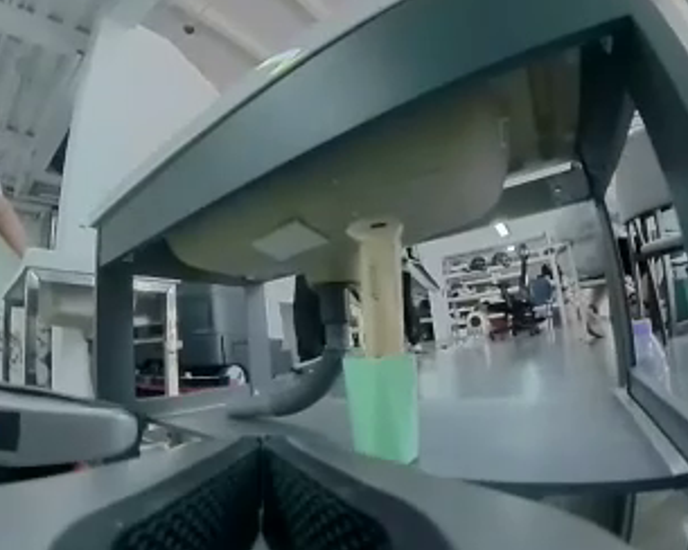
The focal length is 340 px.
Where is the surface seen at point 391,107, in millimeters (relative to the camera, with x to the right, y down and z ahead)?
(32, -104, 203)

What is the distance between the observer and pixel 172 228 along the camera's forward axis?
337 mm

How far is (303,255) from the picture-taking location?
414mm

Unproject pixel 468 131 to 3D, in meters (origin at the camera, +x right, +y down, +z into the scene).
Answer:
(0.107, -0.118, 0.276)

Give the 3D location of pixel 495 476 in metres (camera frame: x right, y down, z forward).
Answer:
(0.120, 0.152, 0.238)

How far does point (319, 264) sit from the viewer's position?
42.7 cm

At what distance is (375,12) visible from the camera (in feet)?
0.680

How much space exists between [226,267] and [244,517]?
17.47 inches

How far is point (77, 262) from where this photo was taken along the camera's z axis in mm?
713

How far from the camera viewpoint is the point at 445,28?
0.184 m

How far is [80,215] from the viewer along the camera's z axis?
1329 millimetres

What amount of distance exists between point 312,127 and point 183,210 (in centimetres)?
16.7

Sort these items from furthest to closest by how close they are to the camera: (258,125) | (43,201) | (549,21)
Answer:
(43,201)
(258,125)
(549,21)

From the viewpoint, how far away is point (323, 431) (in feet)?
1.339

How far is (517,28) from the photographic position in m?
0.162

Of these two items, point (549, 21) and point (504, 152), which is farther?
point (504, 152)

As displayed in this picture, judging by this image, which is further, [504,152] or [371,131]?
[504,152]

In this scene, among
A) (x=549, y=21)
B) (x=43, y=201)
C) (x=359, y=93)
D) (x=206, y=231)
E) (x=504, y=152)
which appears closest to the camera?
(x=549, y=21)

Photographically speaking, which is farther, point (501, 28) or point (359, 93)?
point (359, 93)

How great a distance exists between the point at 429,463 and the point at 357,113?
29.5 centimetres

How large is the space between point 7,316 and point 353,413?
1.421 m

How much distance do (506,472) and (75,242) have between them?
1.764 meters

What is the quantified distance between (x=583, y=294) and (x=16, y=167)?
19.069 feet
